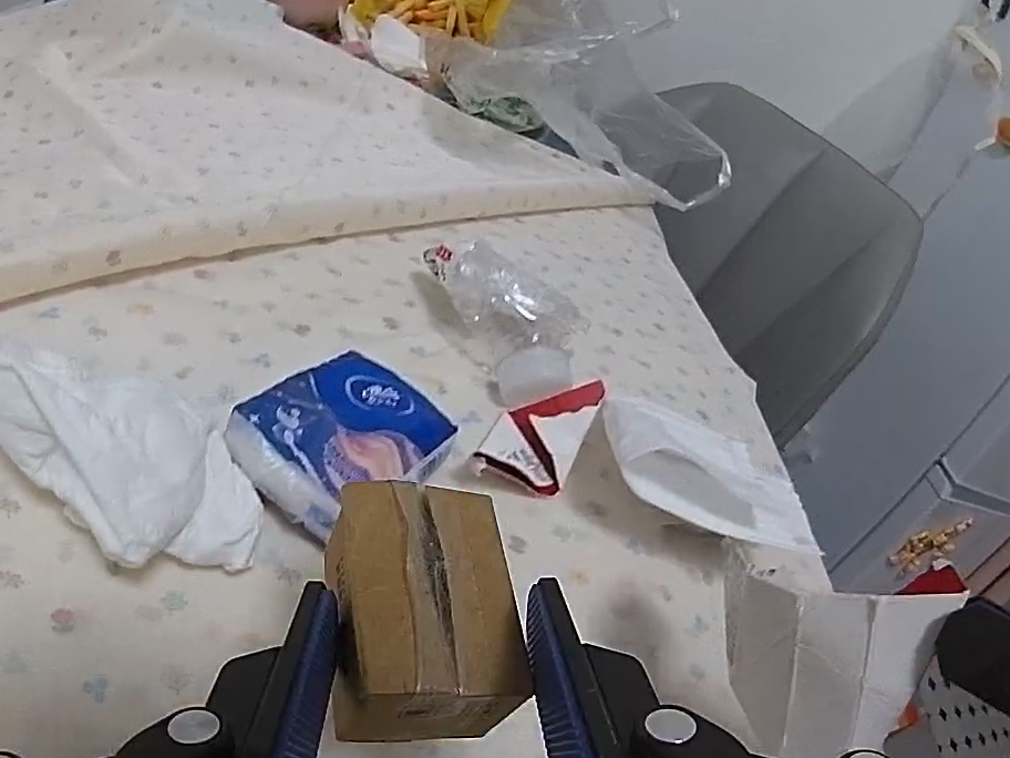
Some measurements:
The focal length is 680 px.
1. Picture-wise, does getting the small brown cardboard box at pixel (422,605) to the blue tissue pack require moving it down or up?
Up.
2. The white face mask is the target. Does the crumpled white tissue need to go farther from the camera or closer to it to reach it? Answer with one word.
Farther.
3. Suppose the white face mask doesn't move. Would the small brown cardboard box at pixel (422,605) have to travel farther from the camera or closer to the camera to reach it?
Farther.
